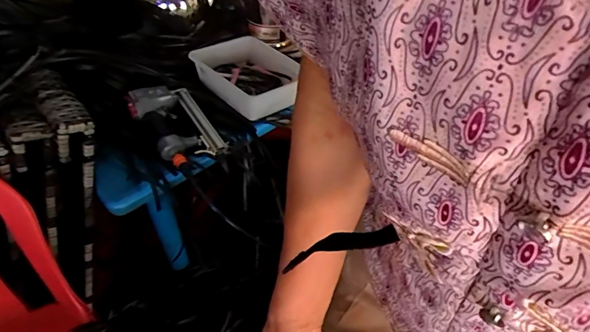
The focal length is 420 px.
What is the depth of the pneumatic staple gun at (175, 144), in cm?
96.0
